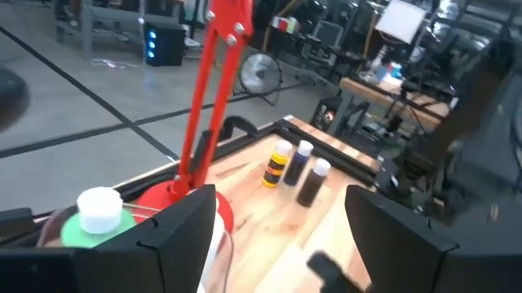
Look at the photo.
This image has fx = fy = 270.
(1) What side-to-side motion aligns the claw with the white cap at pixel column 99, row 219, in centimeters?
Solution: 12.6 cm to the left
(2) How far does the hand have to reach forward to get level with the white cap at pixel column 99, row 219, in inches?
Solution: 2.4 in
